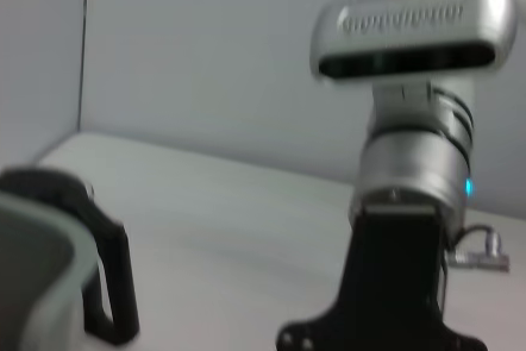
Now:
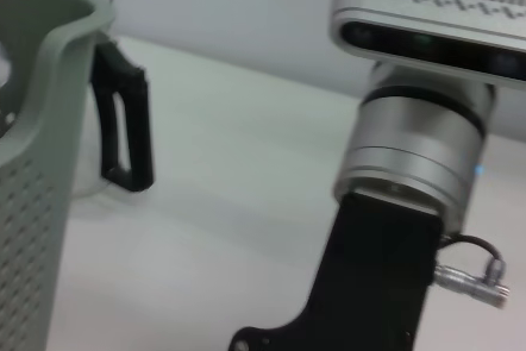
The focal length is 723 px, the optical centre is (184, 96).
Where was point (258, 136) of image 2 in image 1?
[236, 247]
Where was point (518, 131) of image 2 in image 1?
[486, 207]
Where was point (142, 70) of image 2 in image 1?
[121, 226]
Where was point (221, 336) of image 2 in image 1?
out of view
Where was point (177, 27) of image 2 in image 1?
[147, 122]
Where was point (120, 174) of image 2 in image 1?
[103, 329]
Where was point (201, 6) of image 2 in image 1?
[169, 100]
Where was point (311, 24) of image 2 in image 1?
[277, 113]
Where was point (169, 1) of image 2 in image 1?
[137, 97]
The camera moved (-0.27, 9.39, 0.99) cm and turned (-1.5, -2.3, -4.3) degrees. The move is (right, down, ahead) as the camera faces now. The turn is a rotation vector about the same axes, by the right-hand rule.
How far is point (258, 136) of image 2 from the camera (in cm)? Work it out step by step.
Match in image 1: (236, 247)
Lens distortion: small
With the camera's turn undone = (236, 247) rotated by (1.5, 2.3, 4.3) degrees = (254, 232)
Parallax in y = 232 - 136 = 96 px
Pixels from centre = 232 - 96 = 136 px
Depth = (focal length · move down - pixels from centre · move ahead) / parallax = (723 · 9.39 - 136 · 0.99) / 96 = (6788.97 - 134.64) / 96 = 6654.33 / 96 = 69.3 cm
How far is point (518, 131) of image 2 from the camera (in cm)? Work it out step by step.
Match in image 1: (486, 207)
Lens distortion: small
With the camera's turn undone = (486, 207) rotated by (1.5, 2.3, 4.3) degrees = (511, 213)
Parallax in y = 213 - 131 = 82 px
Pixels from centre = 213 - 96 = 117 px
Depth = (focal length · move down - pixels from centre · move ahead) / parallax = (723 · 9.39 - 117 · 0.99) / 82 = (6788.97 - 115.83) / 82 = 6673.14 / 82 = 81.4 cm
